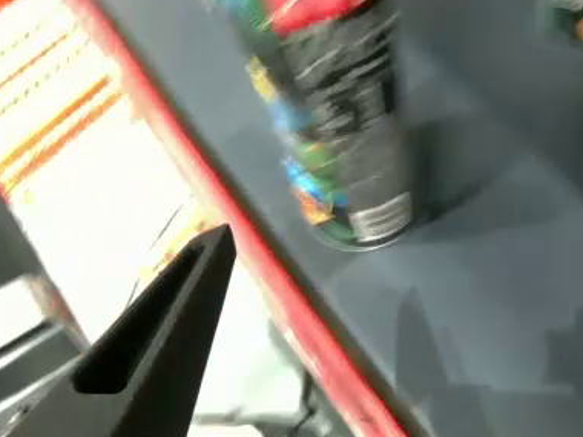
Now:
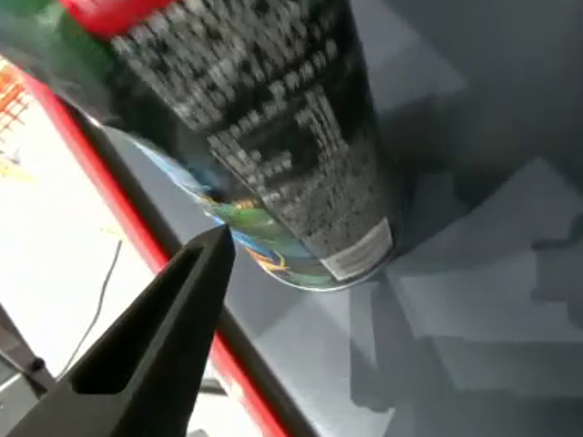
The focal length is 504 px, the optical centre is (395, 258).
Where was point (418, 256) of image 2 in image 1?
[428, 231]
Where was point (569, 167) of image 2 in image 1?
[547, 168]
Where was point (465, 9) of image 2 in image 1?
[469, 55]
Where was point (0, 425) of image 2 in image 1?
hidden
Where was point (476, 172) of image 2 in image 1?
[475, 171]
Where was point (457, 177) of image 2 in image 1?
[461, 174]
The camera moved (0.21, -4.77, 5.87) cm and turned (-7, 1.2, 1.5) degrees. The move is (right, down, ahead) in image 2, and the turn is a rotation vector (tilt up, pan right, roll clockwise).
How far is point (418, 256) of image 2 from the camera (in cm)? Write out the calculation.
In image 1: (428, 231)
Lens distortion: small
Without the rotation = (428, 231) rotated by (7, -1.2, -1.5) degrees = (416, 168)
Shift in y = 168 − 256 = -88 px
Pixels from centre = 168 − 258 = -90 px
Depth = (focal length × move down − pixels from centre × move ahead) ÷ shift = (504 × (-4.77) − (-90) × 5.87) ÷ (-88) = (-2404.08 − (-528.3)) ÷ (-88) = -1875.78 ÷ (-88) = 21.3 cm
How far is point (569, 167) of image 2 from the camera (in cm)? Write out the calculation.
In image 1: (547, 168)
Lens distortion: small
Without the rotation = (547, 168) rotated by (7, -1.2, -1.5) degrees = (537, 100)
Shift in y = 100 − 167 = -67 px
Pixels from centre = 100 − 258 = -158 px
Depth = (focal length × move down − pixels from centre × move ahead) ÷ shift = (504 × (-4.77) − (-158) × 5.87) ÷ (-67) = (-2404.08 − (-927.46)) ÷ (-67) = -1476.62 ÷ (-67) = 22.0 cm
